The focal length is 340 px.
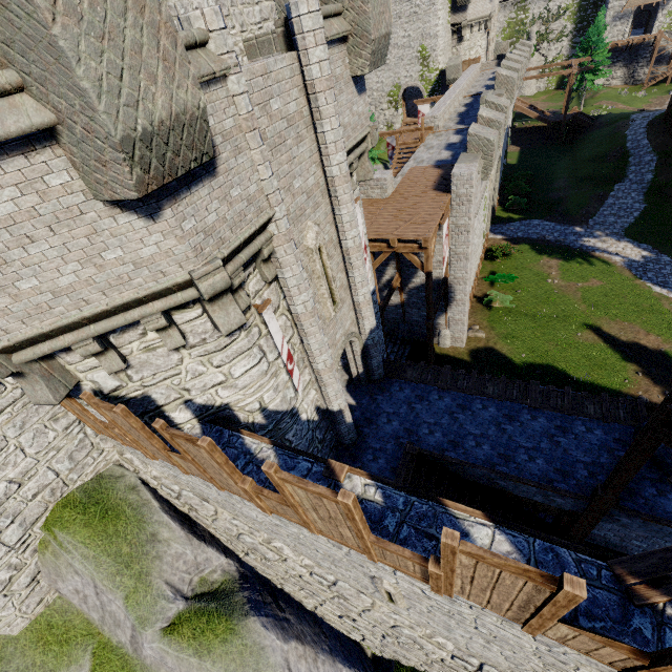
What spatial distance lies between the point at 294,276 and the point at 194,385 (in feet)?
9.92

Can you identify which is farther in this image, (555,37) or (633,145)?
(555,37)

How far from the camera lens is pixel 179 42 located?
3.65 m

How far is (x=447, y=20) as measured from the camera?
36.2m

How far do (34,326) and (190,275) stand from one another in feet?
7.20

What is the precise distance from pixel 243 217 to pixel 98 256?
217 centimetres

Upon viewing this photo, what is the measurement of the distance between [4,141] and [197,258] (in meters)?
2.27

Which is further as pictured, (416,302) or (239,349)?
(416,302)

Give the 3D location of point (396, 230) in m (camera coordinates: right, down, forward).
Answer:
(2.53, -4.43, 14.09)

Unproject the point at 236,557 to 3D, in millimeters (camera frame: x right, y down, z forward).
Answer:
(-2879, 6414, 9750)

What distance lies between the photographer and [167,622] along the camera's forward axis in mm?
7547

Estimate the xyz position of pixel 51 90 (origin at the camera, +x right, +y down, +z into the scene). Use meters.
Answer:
(-2.67, -2.31, 3.16)

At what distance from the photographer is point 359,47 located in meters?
7.67

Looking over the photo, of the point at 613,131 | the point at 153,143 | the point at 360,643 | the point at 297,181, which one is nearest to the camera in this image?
the point at 153,143

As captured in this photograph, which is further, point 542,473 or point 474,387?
point 474,387

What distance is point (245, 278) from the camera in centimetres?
604

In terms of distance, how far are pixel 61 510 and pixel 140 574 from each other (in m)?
2.33

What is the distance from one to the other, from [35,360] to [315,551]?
6160mm

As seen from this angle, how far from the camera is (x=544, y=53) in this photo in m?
57.5

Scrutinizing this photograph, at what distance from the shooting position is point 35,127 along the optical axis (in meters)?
3.37

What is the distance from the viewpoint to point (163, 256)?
15.4 ft

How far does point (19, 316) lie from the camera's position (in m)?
4.51

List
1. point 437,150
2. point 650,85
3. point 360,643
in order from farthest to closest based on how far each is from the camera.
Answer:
point 650,85, point 437,150, point 360,643
